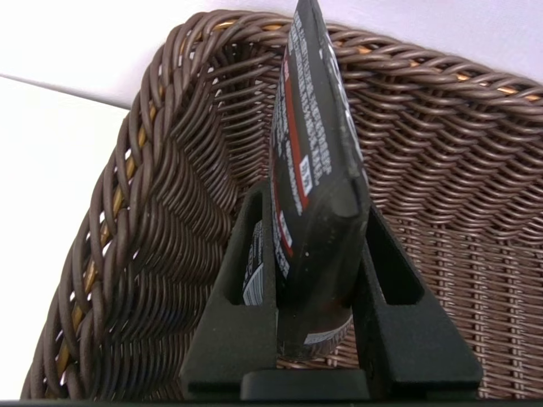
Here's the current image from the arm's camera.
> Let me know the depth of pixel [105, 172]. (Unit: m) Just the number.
0.112
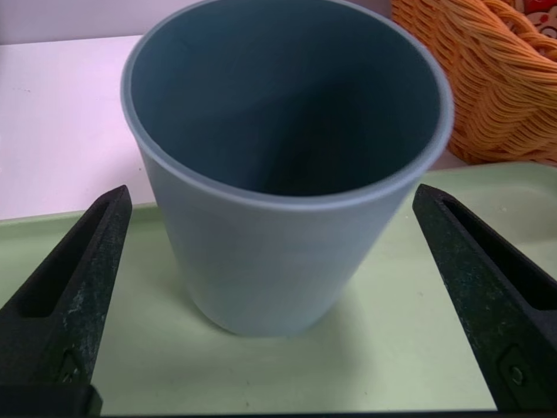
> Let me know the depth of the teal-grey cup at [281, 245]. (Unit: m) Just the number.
0.082
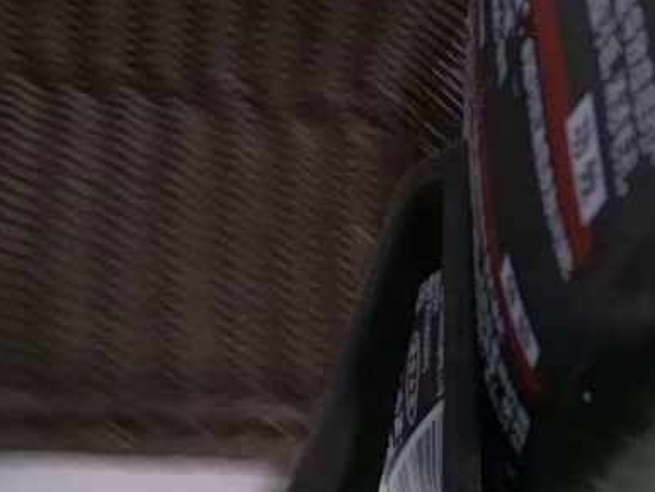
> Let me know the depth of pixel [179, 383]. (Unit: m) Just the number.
0.391
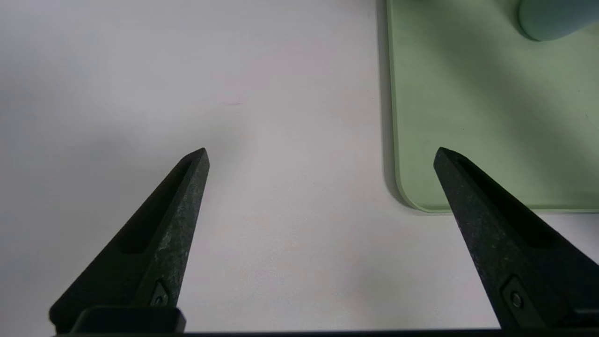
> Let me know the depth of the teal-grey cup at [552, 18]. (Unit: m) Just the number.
0.320
